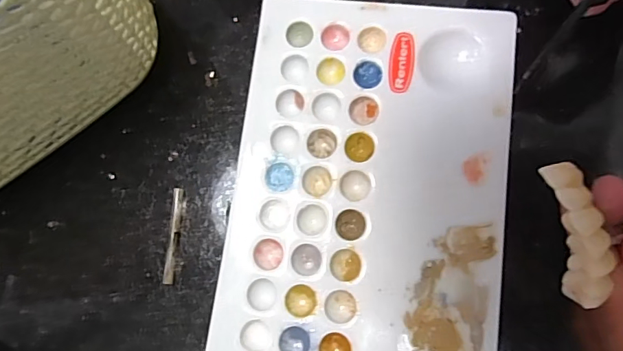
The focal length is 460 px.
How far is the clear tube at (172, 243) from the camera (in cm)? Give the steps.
Endpoints: (181, 188), (168, 285)
Actual span ≈ 3.7 cm
Span in pixels = √((181 - 168)² + (285 - 188)²) = 98 px
Distance from the camera = focal length · actual span / span in pixels = 460 · 3.7 / 98 = 17.4 cm
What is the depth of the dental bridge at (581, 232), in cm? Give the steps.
Endpoints: (565, 161), (594, 309)
Actual span ≈ 4.1 cm
Span in pixels = √((594 - 565)² + (309 - 161)²) = 151 px
Distance from the camera = focal length · actual span / span in pixels = 460 · 4.1 / 151 = 12.5 cm
